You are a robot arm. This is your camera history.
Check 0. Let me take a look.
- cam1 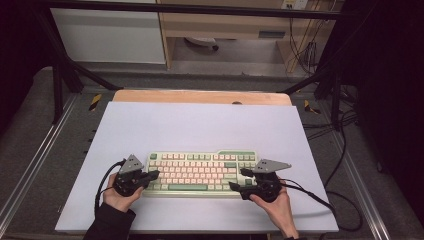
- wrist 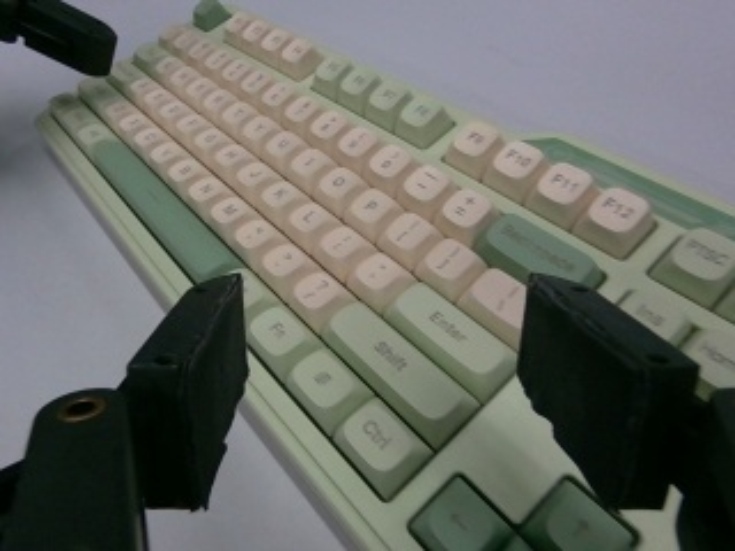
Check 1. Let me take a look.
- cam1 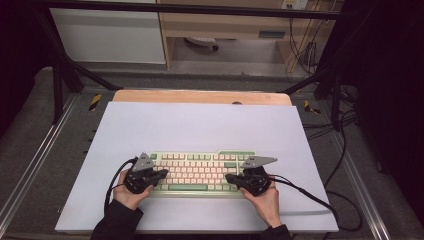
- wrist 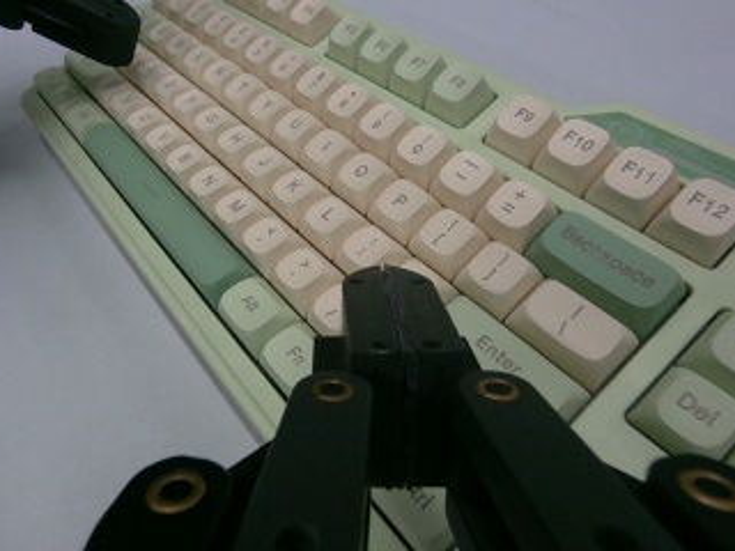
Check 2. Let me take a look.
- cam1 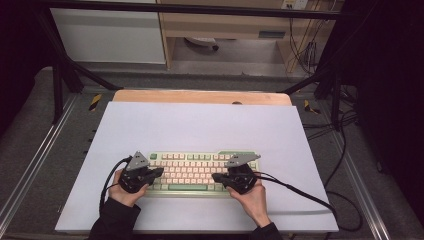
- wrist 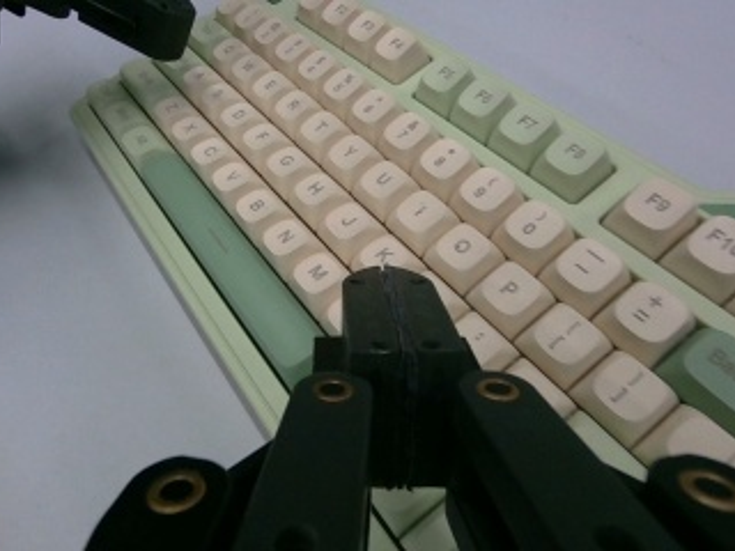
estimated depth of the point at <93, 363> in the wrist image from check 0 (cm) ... 19.3
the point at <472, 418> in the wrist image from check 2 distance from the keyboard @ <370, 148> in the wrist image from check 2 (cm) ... 13.0
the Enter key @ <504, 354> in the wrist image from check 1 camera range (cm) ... 12.7
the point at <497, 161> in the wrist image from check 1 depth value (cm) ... 16.2
